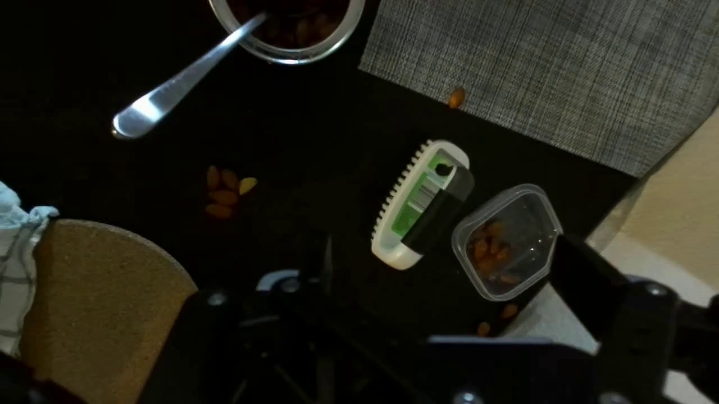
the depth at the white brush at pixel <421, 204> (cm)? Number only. 30.4
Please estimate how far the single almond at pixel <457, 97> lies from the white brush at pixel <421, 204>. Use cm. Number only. 9.3
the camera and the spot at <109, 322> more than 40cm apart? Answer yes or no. no
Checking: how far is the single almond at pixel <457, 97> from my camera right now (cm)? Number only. 32.6
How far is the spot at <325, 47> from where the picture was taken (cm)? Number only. 23.5
